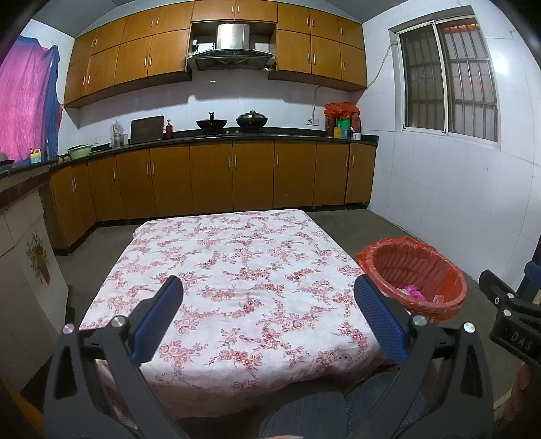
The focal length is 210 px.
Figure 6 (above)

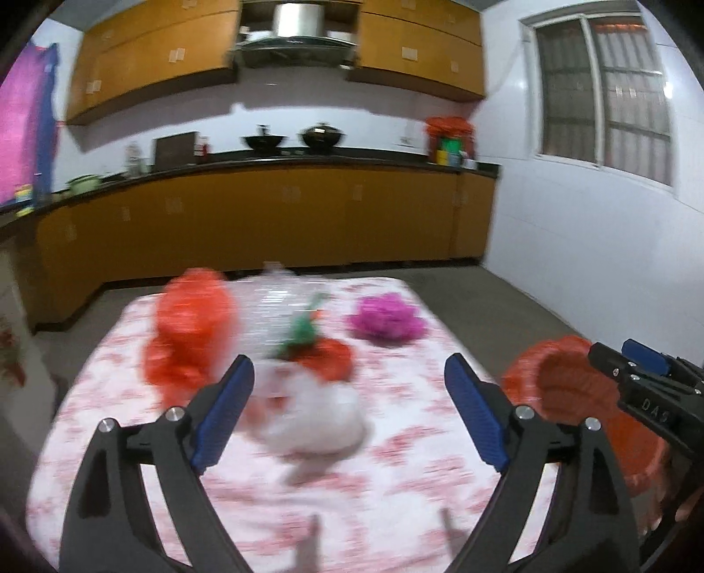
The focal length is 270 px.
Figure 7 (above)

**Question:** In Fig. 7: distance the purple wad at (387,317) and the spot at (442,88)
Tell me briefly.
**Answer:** Around 2.27 m.

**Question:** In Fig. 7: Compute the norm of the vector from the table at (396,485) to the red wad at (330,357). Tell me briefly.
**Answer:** Best guess: 0.14 m.

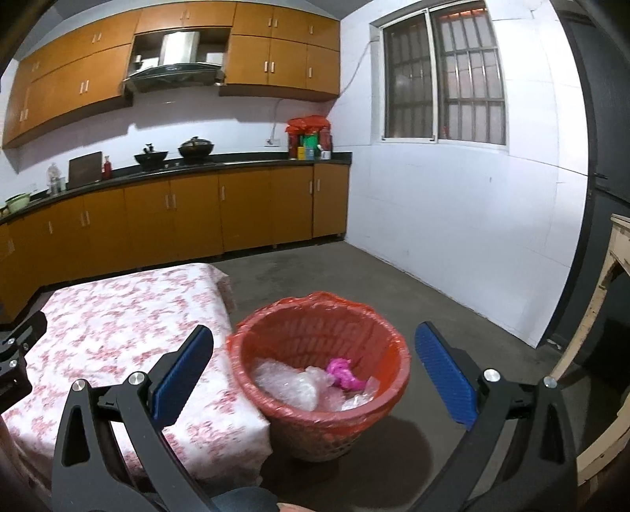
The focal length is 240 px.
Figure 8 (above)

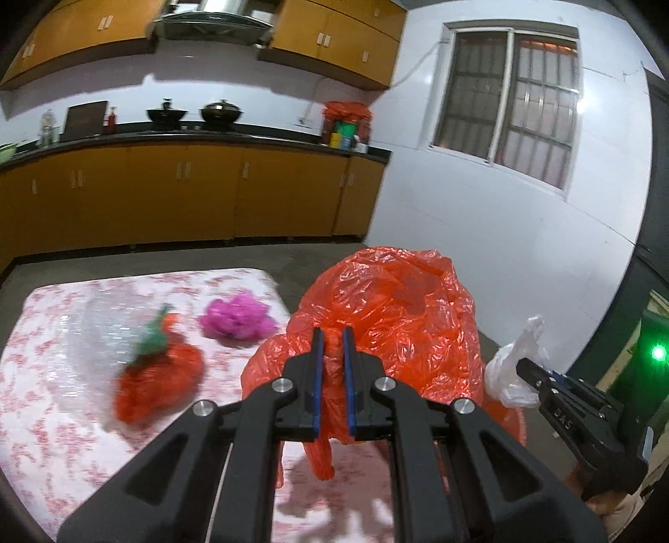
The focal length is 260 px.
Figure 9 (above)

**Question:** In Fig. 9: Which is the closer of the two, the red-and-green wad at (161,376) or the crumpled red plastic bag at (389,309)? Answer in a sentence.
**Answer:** That's the crumpled red plastic bag.

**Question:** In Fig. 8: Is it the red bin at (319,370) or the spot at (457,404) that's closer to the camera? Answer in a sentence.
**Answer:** It looks like the spot at (457,404) is nearer.

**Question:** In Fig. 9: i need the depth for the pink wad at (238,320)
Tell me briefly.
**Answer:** About 0.32 m.

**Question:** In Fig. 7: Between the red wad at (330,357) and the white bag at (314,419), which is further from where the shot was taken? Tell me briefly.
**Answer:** The red wad.

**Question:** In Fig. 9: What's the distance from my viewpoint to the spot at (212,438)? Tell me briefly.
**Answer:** Close to 0.06 m.

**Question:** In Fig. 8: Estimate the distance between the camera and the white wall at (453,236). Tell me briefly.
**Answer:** Looks like 1.37 m.

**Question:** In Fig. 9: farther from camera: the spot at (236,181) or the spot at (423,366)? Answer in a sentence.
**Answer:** It's the spot at (236,181).

